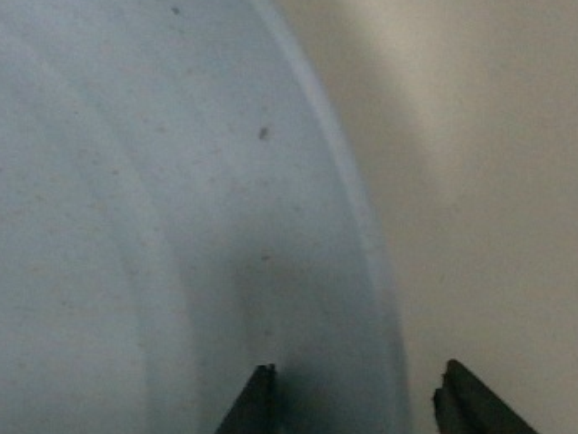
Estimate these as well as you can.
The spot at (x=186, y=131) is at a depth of 4 in.
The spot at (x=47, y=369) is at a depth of 4 in.
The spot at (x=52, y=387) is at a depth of 4 in.
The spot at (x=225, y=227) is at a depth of 4 in.
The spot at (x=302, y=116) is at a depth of 4 in.
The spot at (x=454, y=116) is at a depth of 5 in.
